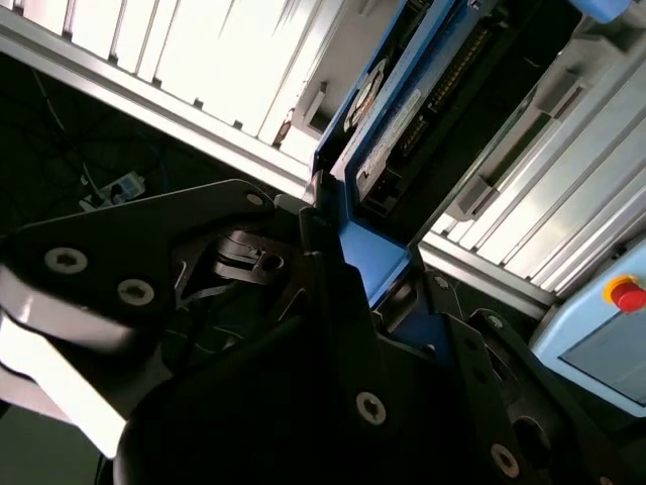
Given the disk @ (396, 125) and the spot at pixel (21, 240), the farther one from the lens is the disk @ (396, 125).
Looking through the camera, the spot at pixel (79, 19) is about 33 cm away.
From the viewpoint of this photo, the spot at pixel (259, 333) is 8 cm away.
In camera coordinates, the spot at pixel (529, 318) has a depth of 49 cm.
Of the spot at pixel (74, 118) and the spot at pixel (297, 159), the camera is closer to the spot at pixel (297, 159).
From the lens, the spot at pixel (386, 351) is about 9 cm away.
